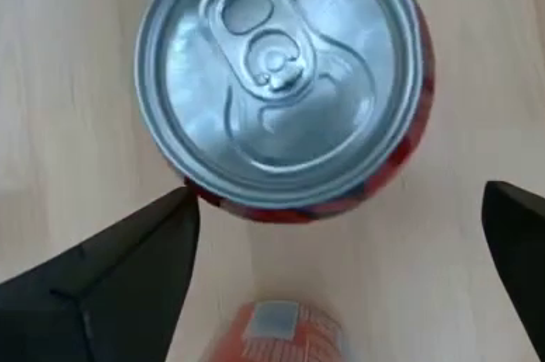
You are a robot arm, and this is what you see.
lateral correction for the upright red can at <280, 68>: left by 1.3cm
